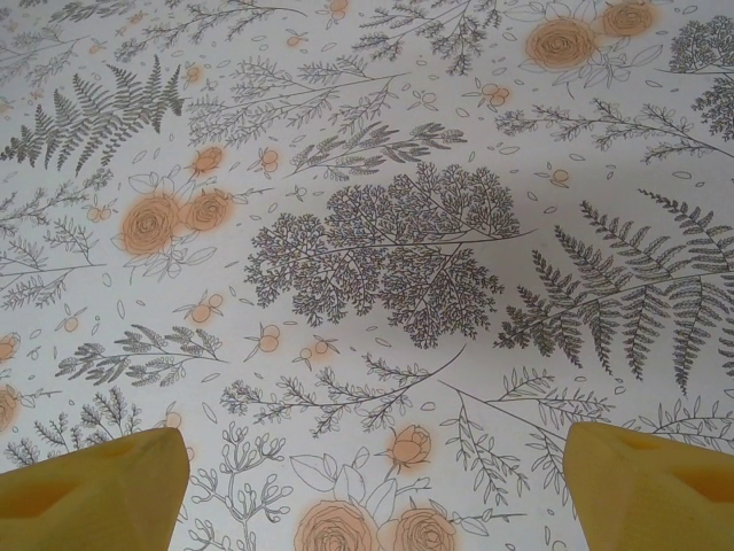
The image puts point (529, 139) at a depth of 25.4 cm.
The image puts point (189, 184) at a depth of 29.5 cm.
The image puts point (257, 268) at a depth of 26.2 cm.
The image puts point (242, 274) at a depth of 26.3 cm.
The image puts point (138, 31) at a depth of 36.1 cm.
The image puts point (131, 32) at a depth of 36.2 cm.
